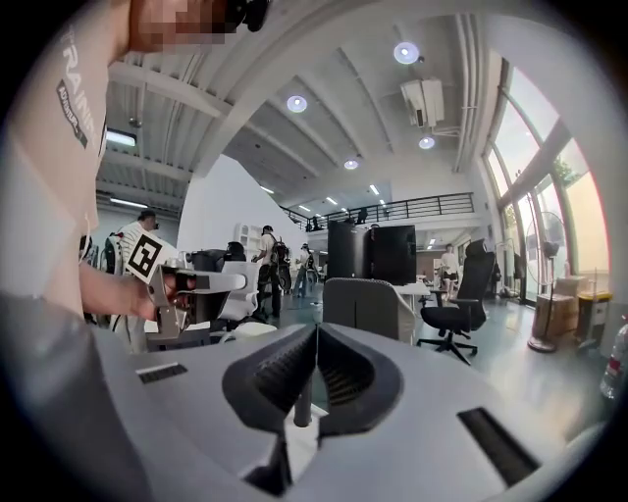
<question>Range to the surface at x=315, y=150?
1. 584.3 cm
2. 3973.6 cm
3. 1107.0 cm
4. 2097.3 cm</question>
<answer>1. 584.3 cm</answer>
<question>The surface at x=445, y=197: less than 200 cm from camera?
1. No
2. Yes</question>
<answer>1. No</answer>
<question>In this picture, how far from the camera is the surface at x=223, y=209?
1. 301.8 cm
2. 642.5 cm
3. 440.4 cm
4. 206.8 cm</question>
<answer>1. 301.8 cm</answer>
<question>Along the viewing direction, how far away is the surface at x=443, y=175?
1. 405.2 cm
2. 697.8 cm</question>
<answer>1. 405.2 cm</answer>
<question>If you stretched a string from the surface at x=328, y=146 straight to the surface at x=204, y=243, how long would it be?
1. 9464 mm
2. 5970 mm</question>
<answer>2. 5970 mm</answer>
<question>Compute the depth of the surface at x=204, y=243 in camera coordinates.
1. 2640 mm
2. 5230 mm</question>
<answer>1. 2640 mm</answer>
